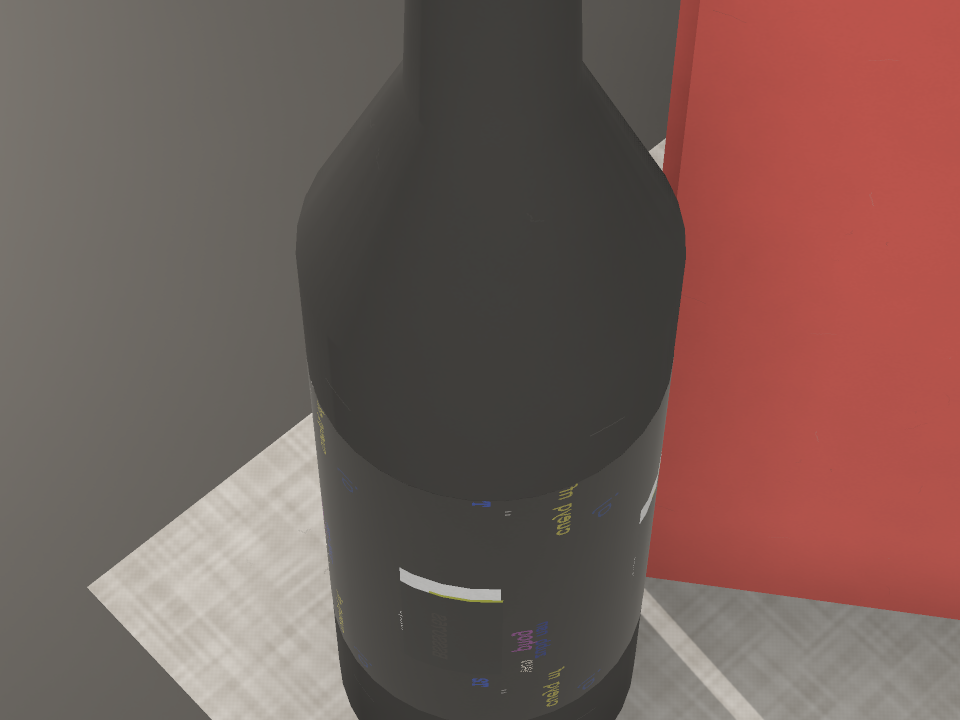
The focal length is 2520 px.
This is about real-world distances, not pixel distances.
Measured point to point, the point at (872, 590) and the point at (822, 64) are 8 in apart.
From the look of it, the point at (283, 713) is 25 in from the camera.
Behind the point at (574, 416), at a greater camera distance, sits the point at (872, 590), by 7 in.
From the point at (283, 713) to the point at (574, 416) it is 8 in.
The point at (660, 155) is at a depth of 29 in.
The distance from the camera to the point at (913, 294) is 21 in.
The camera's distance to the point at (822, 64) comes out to 19 in.
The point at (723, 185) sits 20 in from the camera.
